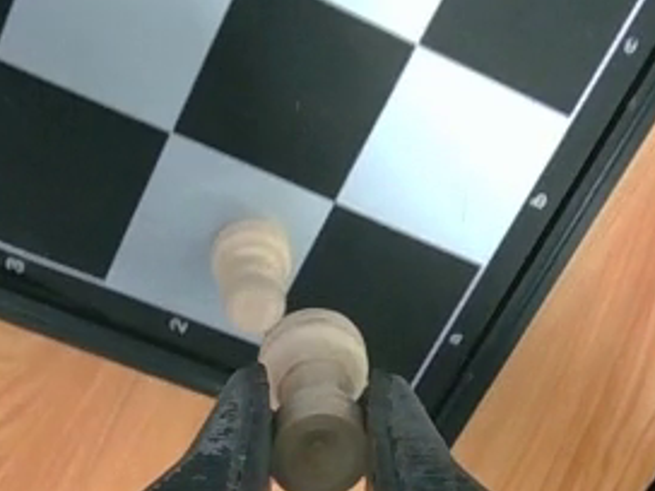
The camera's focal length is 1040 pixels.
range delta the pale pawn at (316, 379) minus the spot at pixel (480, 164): -6.8 centimetres
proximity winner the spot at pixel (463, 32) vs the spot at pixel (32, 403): the spot at pixel (463, 32)
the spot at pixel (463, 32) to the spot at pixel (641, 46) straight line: 3.6 centimetres
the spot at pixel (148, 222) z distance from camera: 21.0 centimetres
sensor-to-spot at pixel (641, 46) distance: 20.5 centimetres
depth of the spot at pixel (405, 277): 22.0 centimetres
